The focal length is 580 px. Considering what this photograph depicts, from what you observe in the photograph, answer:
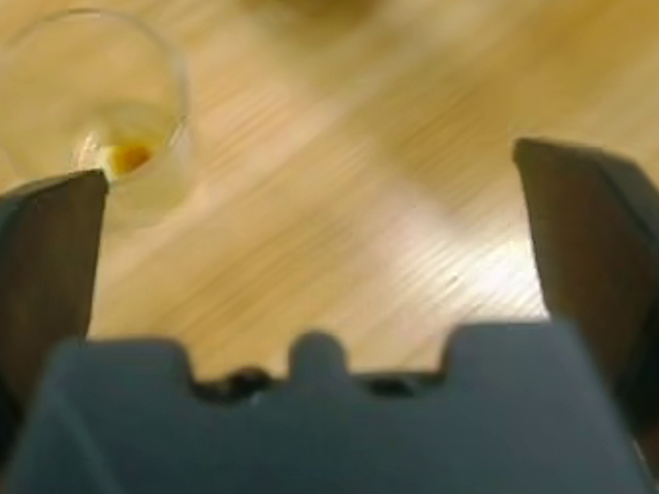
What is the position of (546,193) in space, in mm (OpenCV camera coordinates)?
(42, -11, 114)

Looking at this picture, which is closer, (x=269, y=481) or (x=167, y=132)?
(x=269, y=481)

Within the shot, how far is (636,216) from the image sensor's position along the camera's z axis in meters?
0.087

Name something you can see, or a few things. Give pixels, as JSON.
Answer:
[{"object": "glass", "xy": [91, 110]}]

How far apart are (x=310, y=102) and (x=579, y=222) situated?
220mm

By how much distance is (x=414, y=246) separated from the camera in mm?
297

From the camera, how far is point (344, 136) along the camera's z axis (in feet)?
0.990

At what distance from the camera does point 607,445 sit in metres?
0.049

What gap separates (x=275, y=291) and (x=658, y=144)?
0.731ft

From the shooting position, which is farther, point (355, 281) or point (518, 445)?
point (355, 281)

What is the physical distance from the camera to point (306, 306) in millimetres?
285

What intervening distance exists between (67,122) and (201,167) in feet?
0.230

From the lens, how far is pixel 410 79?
31.2cm

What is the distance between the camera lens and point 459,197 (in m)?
0.304

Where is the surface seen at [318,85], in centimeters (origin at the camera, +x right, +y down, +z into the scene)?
(-0.6, -8.6, 30.5)

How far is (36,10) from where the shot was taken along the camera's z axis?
29.2 cm

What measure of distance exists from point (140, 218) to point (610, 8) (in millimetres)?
287

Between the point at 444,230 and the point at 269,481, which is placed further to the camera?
the point at 444,230
